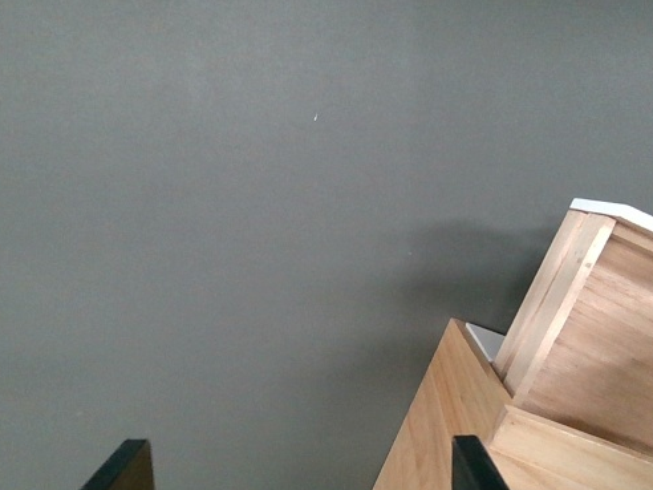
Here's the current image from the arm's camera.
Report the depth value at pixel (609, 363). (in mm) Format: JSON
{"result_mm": 404}
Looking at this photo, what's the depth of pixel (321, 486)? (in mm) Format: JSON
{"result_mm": 598}
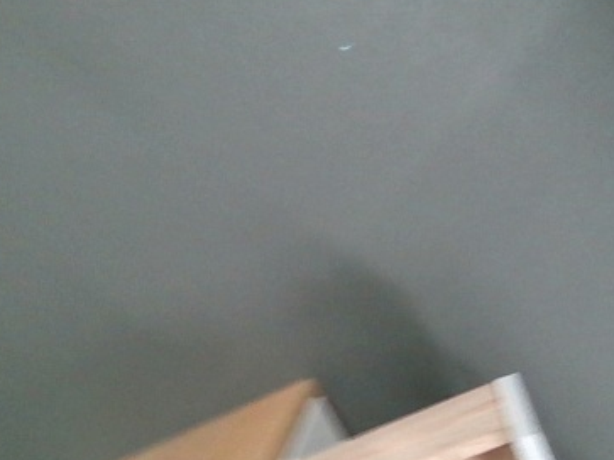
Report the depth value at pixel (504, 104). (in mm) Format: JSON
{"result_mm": 458}
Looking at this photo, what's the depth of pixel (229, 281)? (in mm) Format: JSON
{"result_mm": 525}
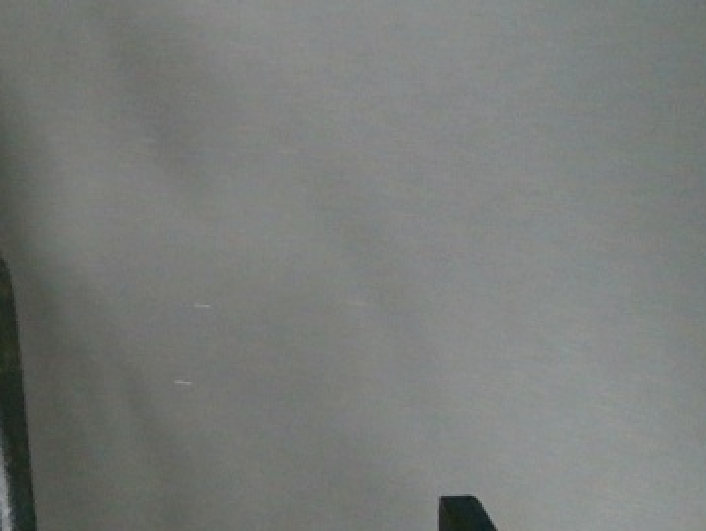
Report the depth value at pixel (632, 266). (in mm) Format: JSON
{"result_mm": 299}
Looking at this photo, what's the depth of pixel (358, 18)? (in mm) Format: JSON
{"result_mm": 269}
